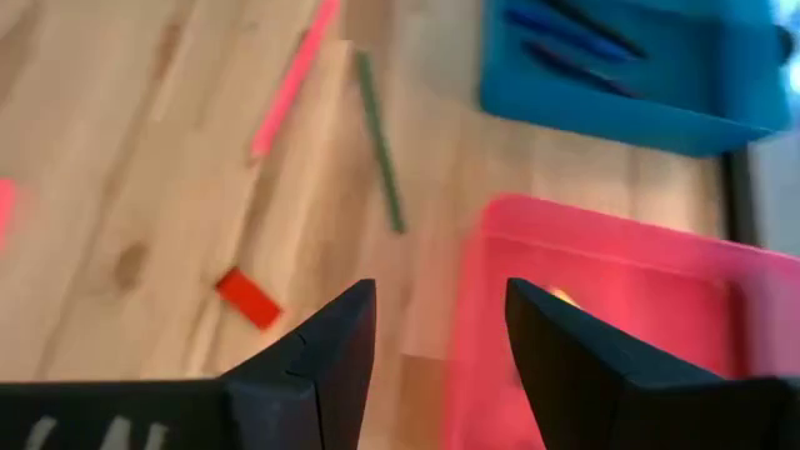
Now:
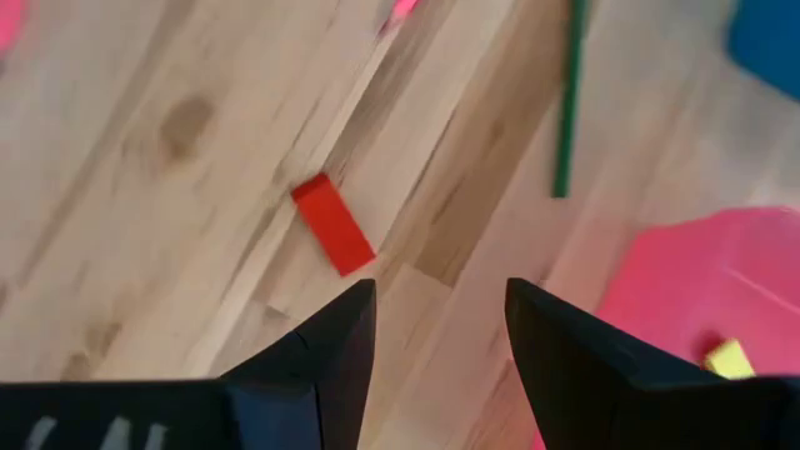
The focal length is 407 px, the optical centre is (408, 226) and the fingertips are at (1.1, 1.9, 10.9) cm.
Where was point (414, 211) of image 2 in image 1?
[302, 274]
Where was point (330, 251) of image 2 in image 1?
[251, 316]
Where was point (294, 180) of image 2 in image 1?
[216, 276]
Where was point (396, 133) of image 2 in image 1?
[276, 226]
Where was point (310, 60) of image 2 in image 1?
[206, 198]
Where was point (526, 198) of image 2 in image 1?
[379, 242]
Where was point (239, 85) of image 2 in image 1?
[161, 229]
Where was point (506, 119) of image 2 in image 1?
[351, 190]
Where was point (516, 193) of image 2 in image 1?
[370, 241]
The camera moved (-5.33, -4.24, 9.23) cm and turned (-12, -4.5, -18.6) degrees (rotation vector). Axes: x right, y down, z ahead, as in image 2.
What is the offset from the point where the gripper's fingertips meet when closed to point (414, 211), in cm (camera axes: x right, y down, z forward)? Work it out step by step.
Match in image 1: (302, 274)
Lens distortion: small
With the camera's turn undone = (302, 274) rotated by (12, 4.5, 18.6) degrees = (339, 159)
Disparity in x = 339 - 414 = -75 px
Pixels from centre = 339 - 408 = -69 px
Depth = (focal length · move right - pixels from centre · move ahead) / disparity = (407 · (-5.33) - (-69) · 9.23) / (-75) = (-2169.31 - (-636.87)) / (-75) = -1532.44 / (-75) = 20.4 cm
Right of the camera = (x - centre x) · depth / focal length = (414 - 408) · 20.4 / 407 = 0.3 cm
Down from the camera = (y - centre y) · depth / focal length = (211 - 226) · 20.4 / 407 = -0.8 cm
Offset = (right, down, depth) - fingertips = (0.3, -0.8, 20.4) - (1.1, 1.9, 10.9) = (-0.8, -2.7, 9.5) cm
Is that point where the fingertips would close? no
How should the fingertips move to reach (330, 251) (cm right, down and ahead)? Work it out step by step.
Match in image 1: (251, 316)
Lens distortion: small
With the camera's turn undone = (251, 316) rotated by (12, 4.5, 18.6) degrees = (282, 182)
Disparity in y = 182 - 251 = -69 px
Pixels from centre = 182 - 226 = -44 px
Depth = (focal length · move down - pixels from centre · move ahead) / disparity = (407 · (-4.24) - (-44) · 9.23) / (-69) = (-1725.68 - (-406.12)) / (-69) = -1319.56 / (-69) = 19.1 cm
Right of the camera = (x - centre x) · depth / focal length = (330 - 408) · 19.1 / 407 = -3.7 cm
Down from the camera = (y - centre y) · depth / focal length = (251 - 226) · 19.1 / 407 = 1.2 cm
Offset = (right, down, depth) - fingertips = (-3.7, 1.2, 19.1) - (1.1, 1.9, 10.9) = (-4.8, -0.7, 8.2) cm
Is that point where the fingertips would close? no
